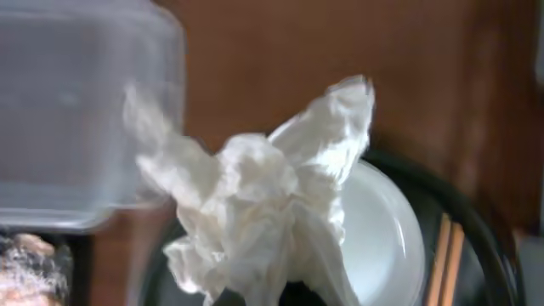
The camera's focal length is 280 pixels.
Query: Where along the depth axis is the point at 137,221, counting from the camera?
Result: About 272 mm.
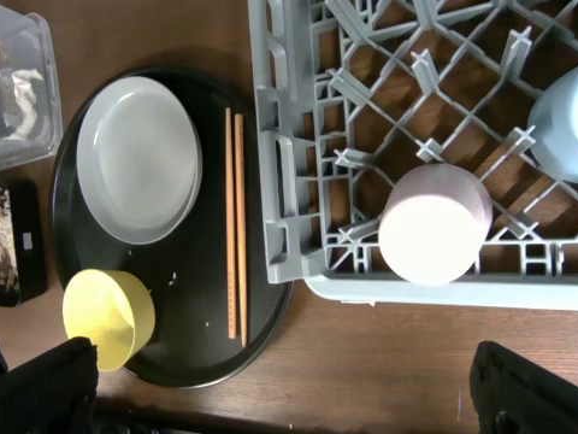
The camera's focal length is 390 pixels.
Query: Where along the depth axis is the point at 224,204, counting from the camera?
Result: About 417 mm.
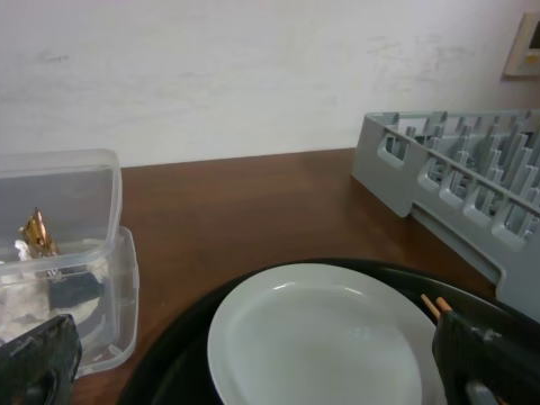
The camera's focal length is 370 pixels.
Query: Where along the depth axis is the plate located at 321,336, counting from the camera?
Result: About 315 mm.
